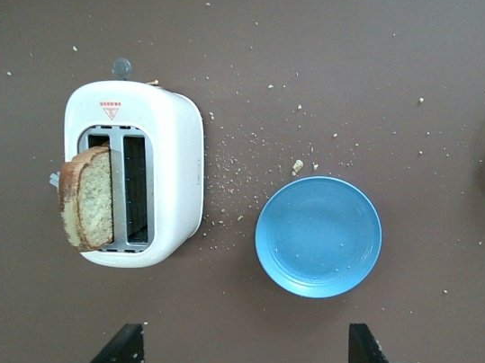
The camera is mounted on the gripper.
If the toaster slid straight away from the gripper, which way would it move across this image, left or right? Left
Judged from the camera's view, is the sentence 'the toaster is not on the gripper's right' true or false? True
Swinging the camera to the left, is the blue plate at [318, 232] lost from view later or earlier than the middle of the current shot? Earlier
